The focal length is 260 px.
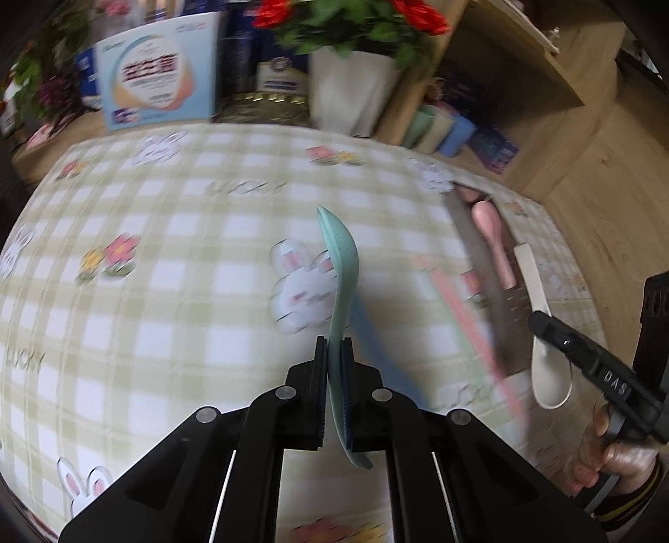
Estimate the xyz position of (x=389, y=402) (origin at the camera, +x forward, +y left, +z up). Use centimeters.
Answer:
(7.3, -1.8, -4.0)

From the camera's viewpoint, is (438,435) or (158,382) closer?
(438,435)

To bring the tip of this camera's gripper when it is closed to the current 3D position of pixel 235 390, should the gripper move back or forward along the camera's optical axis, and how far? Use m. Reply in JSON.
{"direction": "forward", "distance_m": 0.038}

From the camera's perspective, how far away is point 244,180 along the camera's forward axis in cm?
28.6

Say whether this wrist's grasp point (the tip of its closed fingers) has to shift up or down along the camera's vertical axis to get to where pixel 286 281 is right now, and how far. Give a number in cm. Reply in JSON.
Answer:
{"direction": "up", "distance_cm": 3.1}

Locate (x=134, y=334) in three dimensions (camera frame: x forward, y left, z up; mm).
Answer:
(164, 166, -48)

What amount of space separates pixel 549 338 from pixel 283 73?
0.71m

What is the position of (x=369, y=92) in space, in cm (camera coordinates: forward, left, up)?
(34.4, -6.1, 30.7)

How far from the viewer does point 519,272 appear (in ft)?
1.00

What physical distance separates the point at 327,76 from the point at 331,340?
1.364 feet

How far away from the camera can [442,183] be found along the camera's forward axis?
40.2 cm

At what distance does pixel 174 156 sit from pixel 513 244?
20.10 inches

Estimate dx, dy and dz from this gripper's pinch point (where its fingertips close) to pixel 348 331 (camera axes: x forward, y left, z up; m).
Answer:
(0.086, -0.014, -0.011)

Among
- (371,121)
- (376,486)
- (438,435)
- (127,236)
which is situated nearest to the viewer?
(438,435)

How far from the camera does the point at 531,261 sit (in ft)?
0.56

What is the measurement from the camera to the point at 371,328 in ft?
0.73

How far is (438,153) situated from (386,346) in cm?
52.1

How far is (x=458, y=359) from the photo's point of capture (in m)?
0.23

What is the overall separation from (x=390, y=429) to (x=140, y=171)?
0.39m

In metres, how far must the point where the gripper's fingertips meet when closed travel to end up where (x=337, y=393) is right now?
0.03

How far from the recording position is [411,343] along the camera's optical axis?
22.5 centimetres

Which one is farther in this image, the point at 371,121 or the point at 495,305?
the point at 371,121

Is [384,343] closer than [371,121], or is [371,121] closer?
[384,343]

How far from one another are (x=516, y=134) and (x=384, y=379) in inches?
30.08

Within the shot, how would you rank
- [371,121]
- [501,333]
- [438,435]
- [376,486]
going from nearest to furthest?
[438,435] → [376,486] → [501,333] → [371,121]

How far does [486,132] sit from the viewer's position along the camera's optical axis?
1.841 feet

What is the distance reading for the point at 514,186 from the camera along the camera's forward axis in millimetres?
559
